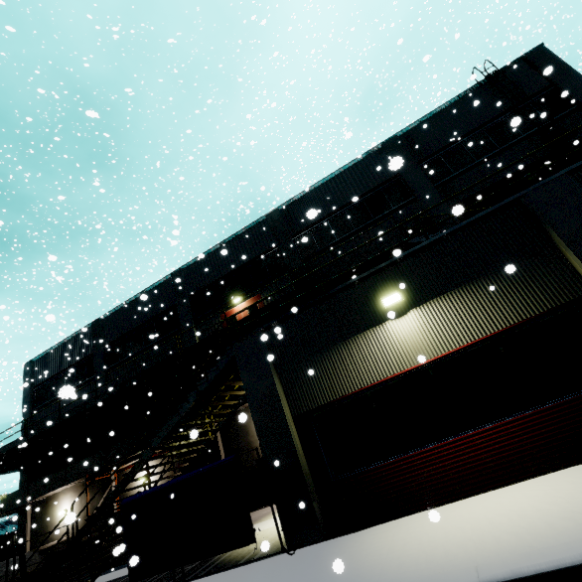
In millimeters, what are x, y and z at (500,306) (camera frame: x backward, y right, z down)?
(-6818, 4506, 328)

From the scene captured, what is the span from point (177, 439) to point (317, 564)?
50.8ft

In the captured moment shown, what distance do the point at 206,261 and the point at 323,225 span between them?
840 centimetres

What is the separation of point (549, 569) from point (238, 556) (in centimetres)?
806

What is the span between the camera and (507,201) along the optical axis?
7062 millimetres

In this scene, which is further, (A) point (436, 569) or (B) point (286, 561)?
(B) point (286, 561)

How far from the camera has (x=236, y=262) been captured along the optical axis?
20439 millimetres

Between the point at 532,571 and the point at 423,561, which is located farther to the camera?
the point at 423,561

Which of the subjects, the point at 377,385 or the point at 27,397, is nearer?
the point at 377,385

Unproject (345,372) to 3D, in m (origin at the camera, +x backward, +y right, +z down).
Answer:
(-7.81, 1.32, 2.00)

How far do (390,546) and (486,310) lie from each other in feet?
15.9

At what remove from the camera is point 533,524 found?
398cm

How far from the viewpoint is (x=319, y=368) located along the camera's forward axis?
319 inches

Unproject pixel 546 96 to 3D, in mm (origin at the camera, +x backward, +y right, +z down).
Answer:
(-15358, 12595, -9572)

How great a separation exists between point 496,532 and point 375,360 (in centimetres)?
381

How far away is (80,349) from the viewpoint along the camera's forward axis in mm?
24442

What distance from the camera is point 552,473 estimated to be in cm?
534

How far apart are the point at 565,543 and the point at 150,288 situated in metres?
23.8

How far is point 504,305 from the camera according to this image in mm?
6793

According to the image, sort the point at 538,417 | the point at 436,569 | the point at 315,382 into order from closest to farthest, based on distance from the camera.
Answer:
the point at 436,569 → the point at 538,417 → the point at 315,382

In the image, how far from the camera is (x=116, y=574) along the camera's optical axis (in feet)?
43.5

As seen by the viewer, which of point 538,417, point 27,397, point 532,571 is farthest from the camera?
point 27,397

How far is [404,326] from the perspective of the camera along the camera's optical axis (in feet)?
24.7
